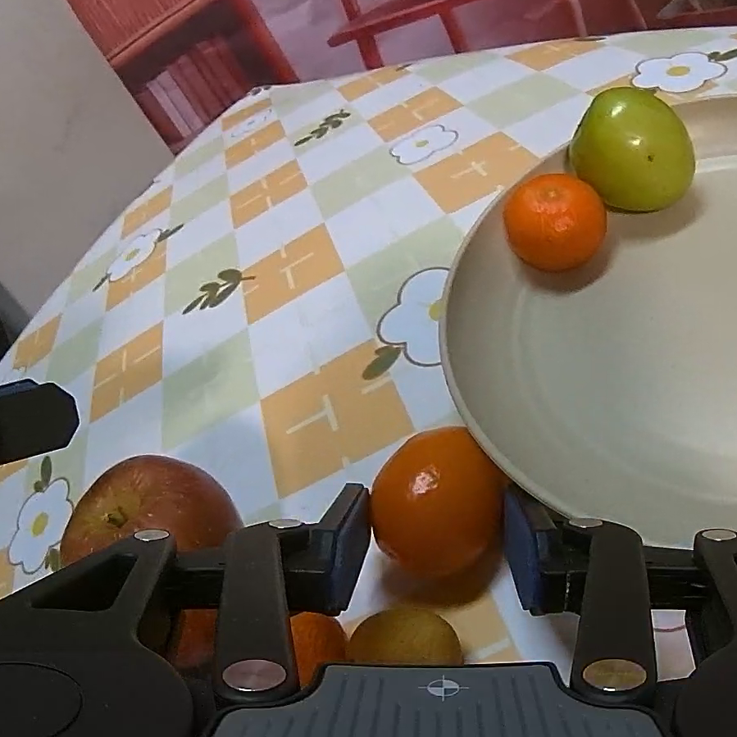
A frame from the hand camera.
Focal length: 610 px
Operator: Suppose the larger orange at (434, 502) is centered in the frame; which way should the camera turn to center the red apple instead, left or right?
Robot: left
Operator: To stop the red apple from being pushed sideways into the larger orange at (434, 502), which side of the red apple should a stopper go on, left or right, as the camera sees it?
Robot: right
